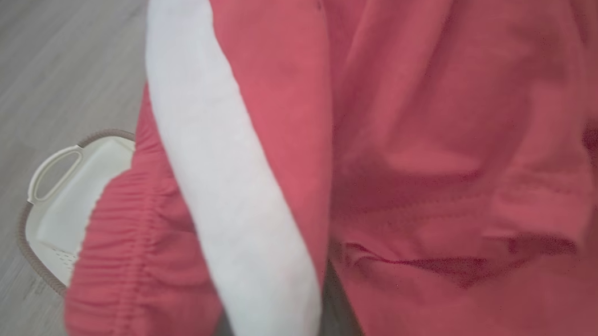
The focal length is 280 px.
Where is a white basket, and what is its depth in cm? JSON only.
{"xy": [55, 216], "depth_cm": 46.7}
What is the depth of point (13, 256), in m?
0.581
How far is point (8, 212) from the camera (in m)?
0.634
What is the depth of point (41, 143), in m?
0.713
